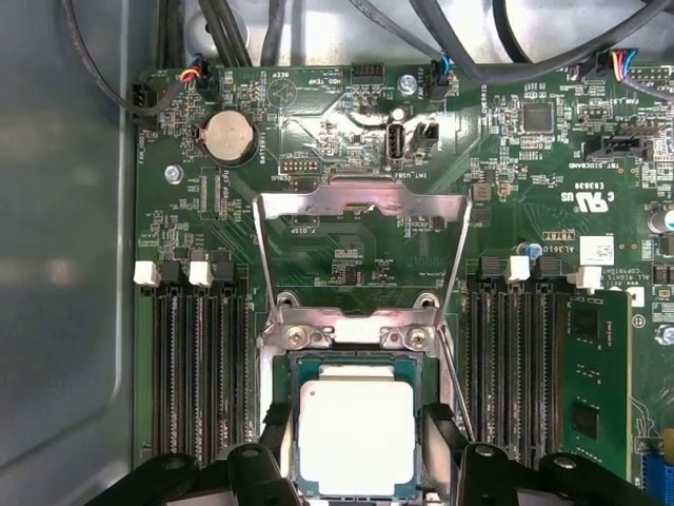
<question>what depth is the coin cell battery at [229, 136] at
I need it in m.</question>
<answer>0.163 m.</answer>
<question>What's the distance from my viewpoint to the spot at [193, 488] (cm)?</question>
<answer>10.0 cm.</answer>
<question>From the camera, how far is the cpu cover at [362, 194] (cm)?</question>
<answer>16.5 cm.</answer>
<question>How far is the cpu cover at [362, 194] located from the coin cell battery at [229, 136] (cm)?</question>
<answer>5.7 cm.</answer>
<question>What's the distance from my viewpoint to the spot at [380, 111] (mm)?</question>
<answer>167 mm.</answer>
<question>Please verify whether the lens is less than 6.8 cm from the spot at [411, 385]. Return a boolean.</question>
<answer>False</answer>
